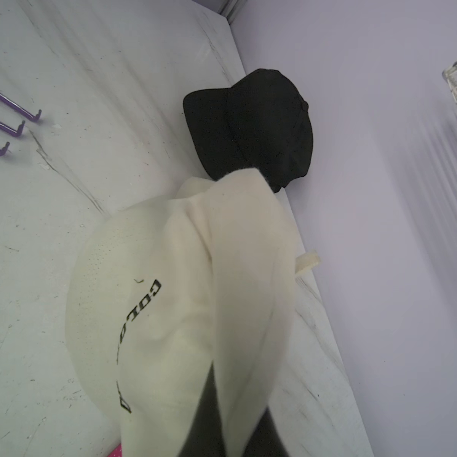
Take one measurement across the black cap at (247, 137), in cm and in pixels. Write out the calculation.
Physical size ~ 20.5 cm
Opposite edges: (198, 154), (308, 116)
Apparent size = sqrt((308 - 198)**2 + (154 - 116)**2) = 116 px
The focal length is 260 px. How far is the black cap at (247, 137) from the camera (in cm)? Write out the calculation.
Depth = focal length * physical size / apparent size = 260 * 20.5 / 116 = 45.9 cm
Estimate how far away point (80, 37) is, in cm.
38.3
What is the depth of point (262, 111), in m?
0.42
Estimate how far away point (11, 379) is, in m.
0.23
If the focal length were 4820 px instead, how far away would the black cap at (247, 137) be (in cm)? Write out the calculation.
Depth = focal length * physical size / apparent size = 4820 * 20.5 / 116 = 851.8 cm
